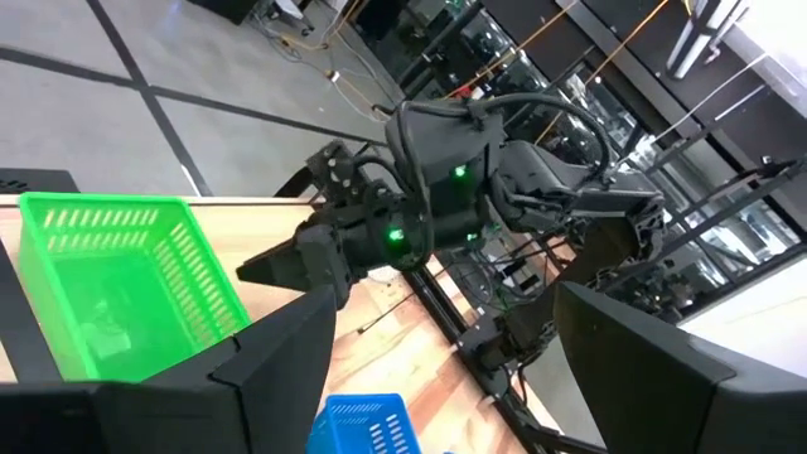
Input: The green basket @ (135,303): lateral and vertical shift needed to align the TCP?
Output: Left by 228mm / down by 109mm
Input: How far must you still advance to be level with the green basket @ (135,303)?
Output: 187mm
